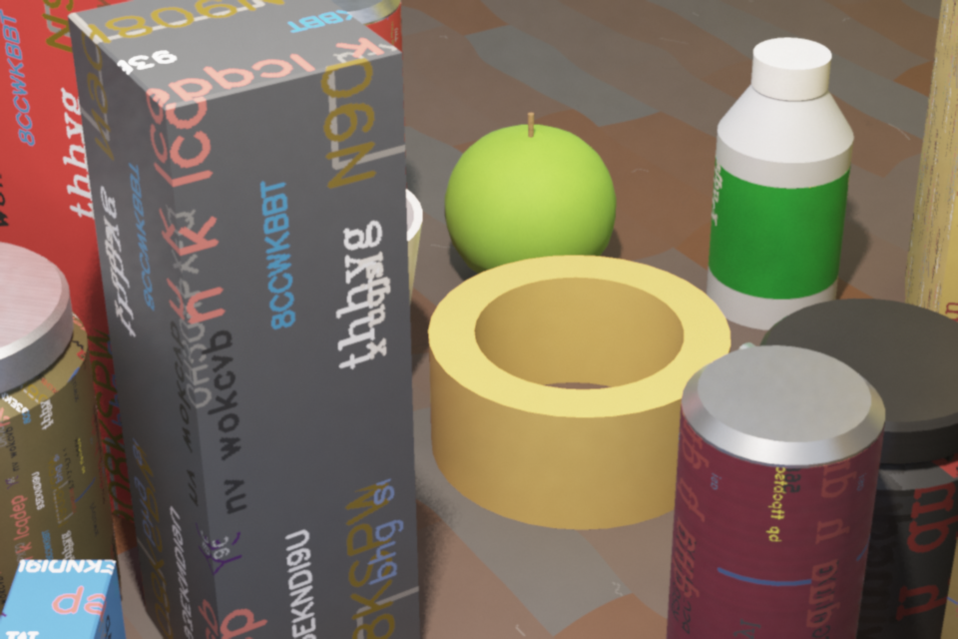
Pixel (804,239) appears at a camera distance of 74 centimeters.
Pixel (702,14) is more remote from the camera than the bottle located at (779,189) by 32 centimeters.
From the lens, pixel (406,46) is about 101 centimeters away.
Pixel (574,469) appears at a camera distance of 64 centimeters.
